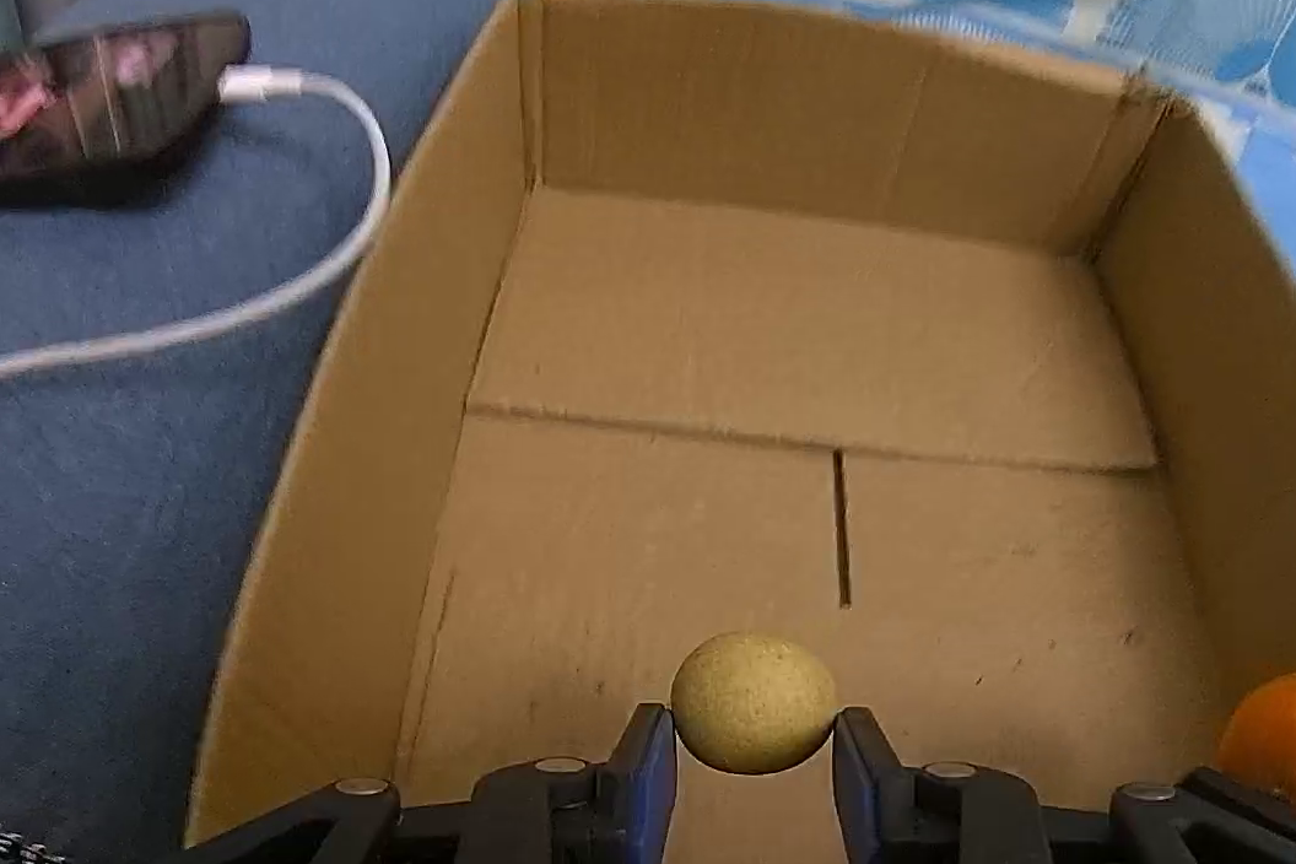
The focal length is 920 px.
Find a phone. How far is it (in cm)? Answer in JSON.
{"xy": [84, 115], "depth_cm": 17.4}
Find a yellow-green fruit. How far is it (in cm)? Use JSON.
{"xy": [752, 697], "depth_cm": 14.3}
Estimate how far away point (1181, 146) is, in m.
0.33
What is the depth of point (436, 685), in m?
0.26
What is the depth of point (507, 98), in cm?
32.2
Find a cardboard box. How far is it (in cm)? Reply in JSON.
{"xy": [922, 354], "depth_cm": 36.3}
